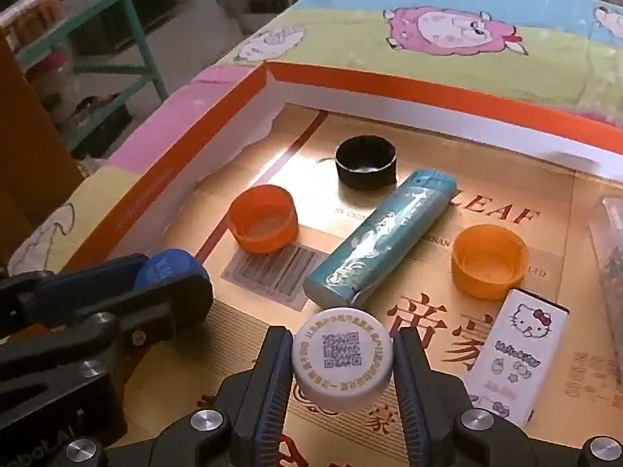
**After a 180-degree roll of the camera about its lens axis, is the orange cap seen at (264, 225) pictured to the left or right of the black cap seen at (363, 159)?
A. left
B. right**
B. right

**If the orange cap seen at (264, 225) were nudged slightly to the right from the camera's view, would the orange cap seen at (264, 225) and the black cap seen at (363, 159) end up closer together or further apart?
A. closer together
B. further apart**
A. closer together

